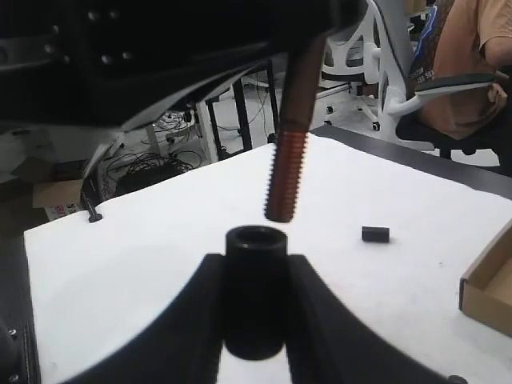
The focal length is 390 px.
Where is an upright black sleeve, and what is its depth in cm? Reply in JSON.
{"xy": [254, 307], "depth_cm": 10.3}
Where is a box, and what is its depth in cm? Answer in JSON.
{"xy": [487, 281], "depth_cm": 41.1}
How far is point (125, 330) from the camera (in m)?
0.433
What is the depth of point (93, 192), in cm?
219.4
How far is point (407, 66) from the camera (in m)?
1.644
